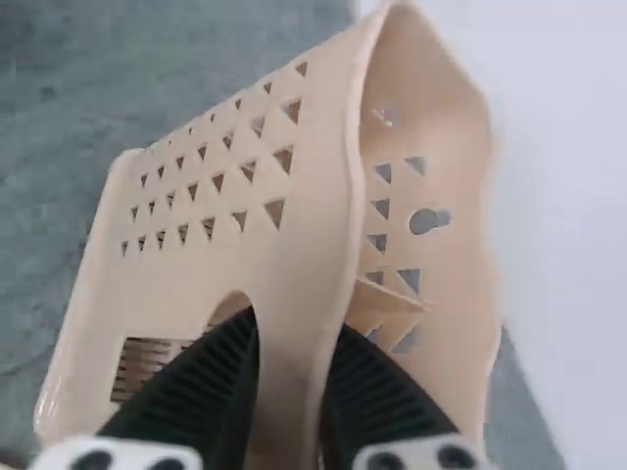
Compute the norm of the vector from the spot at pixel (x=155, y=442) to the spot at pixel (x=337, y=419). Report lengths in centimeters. 3.3 cm
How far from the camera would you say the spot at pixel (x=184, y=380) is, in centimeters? 9.3 cm
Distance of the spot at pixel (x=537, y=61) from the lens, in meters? 0.444 m
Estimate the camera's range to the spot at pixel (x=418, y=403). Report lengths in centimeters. 8.9 cm
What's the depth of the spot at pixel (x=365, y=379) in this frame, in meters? 0.097 m
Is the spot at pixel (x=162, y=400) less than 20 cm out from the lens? yes
